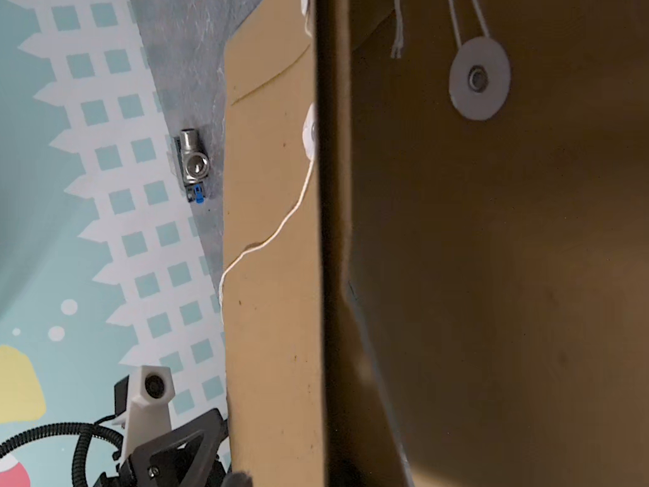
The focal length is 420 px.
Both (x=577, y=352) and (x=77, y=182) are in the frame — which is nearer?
(x=577, y=352)

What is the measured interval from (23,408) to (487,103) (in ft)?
2.150

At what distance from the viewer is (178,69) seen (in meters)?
0.459

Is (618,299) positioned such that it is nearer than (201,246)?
Yes

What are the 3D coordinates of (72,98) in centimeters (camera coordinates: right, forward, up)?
(-35.3, 57.2, 18.8)

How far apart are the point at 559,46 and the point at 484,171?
0.042 metres

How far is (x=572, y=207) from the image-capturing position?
5.27 inches

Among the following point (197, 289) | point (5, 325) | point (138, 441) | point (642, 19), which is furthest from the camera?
point (197, 289)

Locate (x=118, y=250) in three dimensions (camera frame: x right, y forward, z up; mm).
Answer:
(-303, 598, -9)

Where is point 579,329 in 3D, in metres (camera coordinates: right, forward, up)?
(0.081, 0.141, -0.026)

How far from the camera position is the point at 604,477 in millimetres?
144

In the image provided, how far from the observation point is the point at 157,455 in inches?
11.01

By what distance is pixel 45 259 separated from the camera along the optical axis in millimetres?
552

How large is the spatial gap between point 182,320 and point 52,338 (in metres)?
0.179

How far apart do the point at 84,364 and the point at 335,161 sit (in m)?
0.631

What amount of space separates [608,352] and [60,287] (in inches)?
24.56

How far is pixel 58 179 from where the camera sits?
0.562 meters

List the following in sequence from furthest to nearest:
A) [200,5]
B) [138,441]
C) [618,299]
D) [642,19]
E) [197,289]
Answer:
[197,289], [200,5], [138,441], [618,299], [642,19]

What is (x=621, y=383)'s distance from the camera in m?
0.134

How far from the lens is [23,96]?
1.784ft

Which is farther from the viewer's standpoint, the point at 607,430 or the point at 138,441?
the point at 138,441

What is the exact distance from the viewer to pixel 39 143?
1.810ft

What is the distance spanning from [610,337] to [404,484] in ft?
0.295
